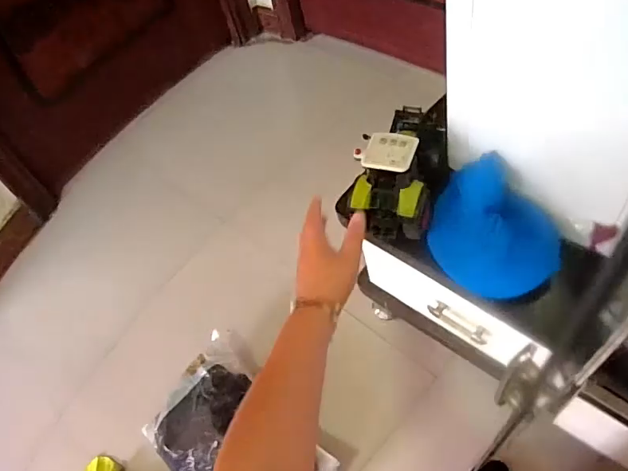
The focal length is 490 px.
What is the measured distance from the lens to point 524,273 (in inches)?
21.08

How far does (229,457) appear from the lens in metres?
0.32

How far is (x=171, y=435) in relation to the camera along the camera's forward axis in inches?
30.19

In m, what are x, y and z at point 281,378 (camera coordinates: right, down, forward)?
(-0.029, 0.113, 0.384)

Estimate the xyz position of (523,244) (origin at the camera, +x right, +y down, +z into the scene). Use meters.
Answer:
(0.243, 0.006, 0.538)

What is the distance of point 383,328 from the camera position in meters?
0.87

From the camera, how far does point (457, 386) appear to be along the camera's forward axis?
709mm

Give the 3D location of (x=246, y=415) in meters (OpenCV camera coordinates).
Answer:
(-0.055, 0.133, 0.354)

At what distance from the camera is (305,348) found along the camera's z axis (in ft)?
1.37

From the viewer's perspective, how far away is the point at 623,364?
464 mm

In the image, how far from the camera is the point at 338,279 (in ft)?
1.56

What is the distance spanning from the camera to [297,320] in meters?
0.44
